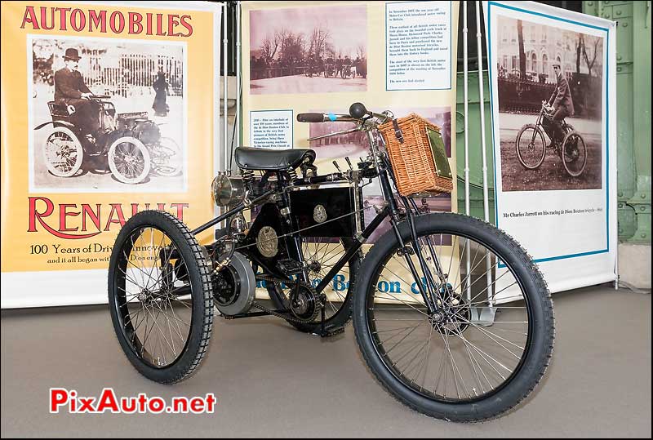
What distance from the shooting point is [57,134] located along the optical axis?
337 cm

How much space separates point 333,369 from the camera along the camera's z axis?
2.43 m

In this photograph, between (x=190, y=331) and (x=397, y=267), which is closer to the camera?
(x=190, y=331)

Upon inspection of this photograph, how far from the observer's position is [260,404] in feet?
6.70

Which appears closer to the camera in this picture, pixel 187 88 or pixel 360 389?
pixel 360 389

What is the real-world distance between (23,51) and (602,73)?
375 cm

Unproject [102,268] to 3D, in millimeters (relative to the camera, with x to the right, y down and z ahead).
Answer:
(-1382, 297, 3441)

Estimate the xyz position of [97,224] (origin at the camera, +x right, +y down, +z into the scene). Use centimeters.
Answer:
(-140, 2, 341)

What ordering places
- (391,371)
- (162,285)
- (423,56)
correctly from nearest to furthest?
1. (391,371)
2. (162,285)
3. (423,56)

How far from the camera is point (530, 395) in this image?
6.81 ft

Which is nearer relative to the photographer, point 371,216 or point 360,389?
point 360,389

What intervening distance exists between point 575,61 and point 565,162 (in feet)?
2.22

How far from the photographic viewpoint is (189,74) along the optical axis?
3473mm

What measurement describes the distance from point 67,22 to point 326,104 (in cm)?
163

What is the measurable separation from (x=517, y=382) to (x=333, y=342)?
1247 mm

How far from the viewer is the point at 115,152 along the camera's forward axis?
135 inches

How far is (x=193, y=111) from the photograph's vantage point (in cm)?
349

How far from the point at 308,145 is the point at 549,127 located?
155cm

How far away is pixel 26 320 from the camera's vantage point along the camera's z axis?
10.9 ft

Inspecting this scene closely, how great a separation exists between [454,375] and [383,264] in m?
0.60

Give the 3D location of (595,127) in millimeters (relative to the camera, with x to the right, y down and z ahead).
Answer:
(1847, -634, 3832)

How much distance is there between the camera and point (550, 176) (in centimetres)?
356

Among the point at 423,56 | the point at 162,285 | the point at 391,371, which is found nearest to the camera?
the point at 391,371
